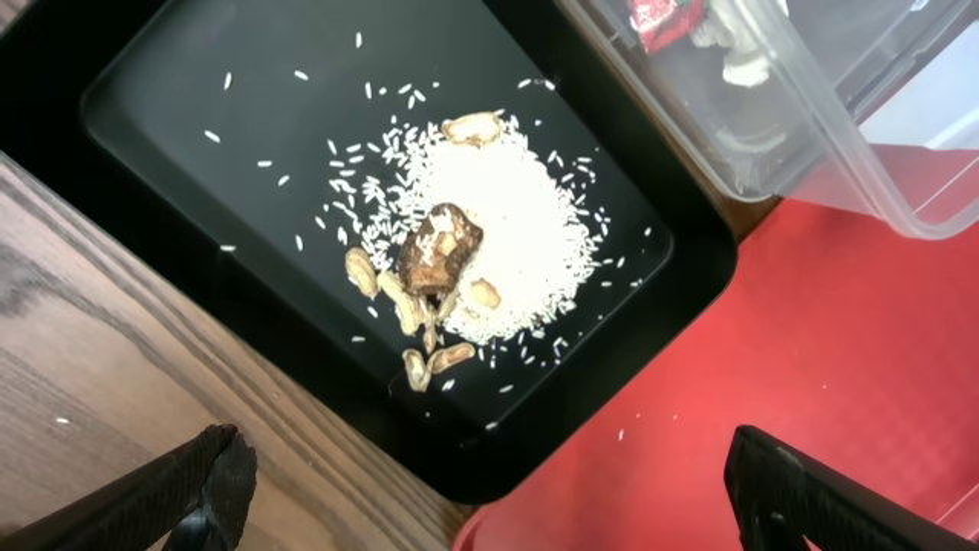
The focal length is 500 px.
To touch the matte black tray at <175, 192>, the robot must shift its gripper 6 inches to the left, 0 inches up and 6 inches forward.
